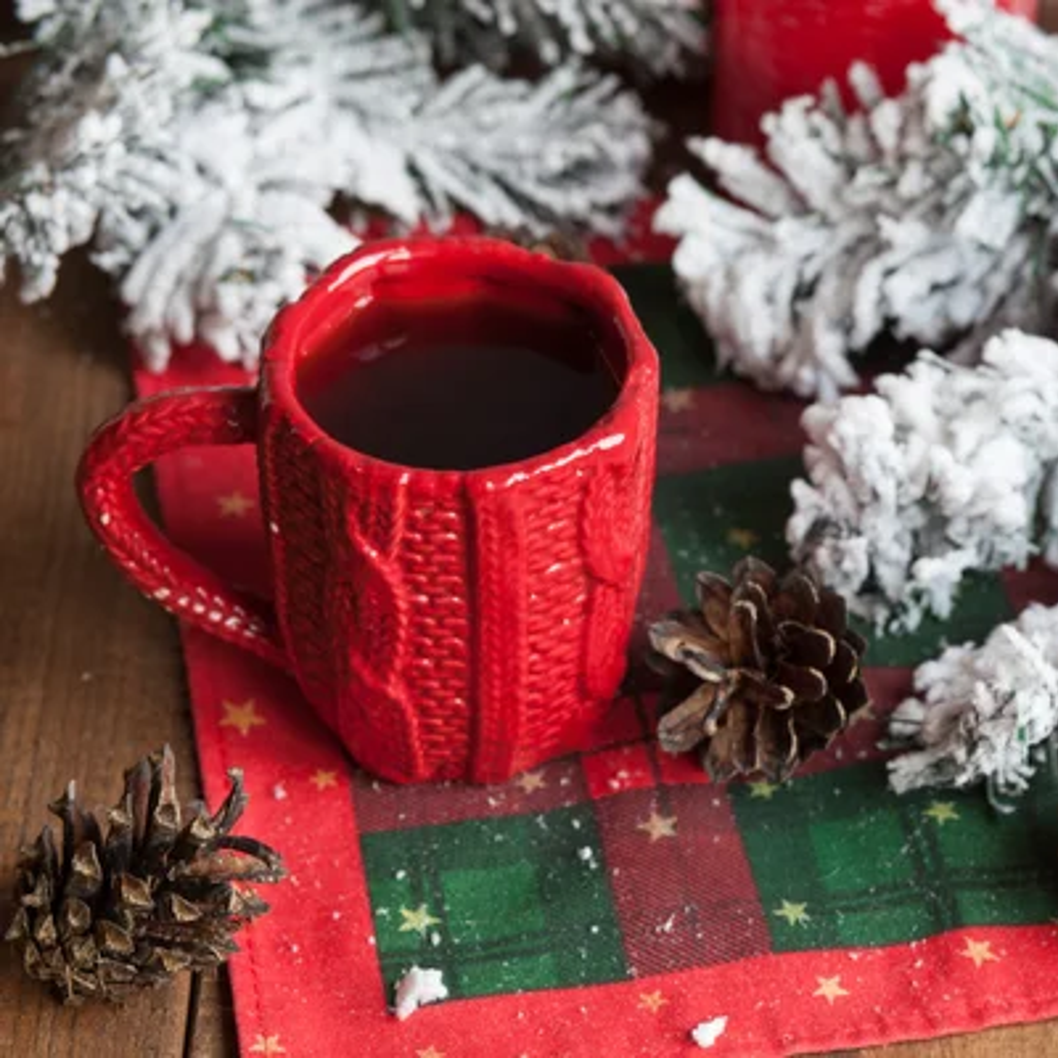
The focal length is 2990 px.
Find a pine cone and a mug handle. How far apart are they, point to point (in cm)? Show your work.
Pine cone: at (757, 673), depth ≈ 64.8 cm
Mug handle: at (141, 530), depth ≈ 63.5 cm
Difference in the image plane ≈ 13.4 cm
Depth difference = 64.8 - 63.5 = 1.3 cm
Straight-line distance = √(difference in the image plane² + depth difference²) = √(13.4² + 1.3²) = 13.5 cm
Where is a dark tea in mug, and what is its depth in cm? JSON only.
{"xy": [461, 382], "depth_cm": 62.6}
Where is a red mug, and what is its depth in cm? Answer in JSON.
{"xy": [416, 546], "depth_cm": 59.1}
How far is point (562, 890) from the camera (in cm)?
63.7
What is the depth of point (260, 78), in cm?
74.7
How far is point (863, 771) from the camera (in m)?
0.664
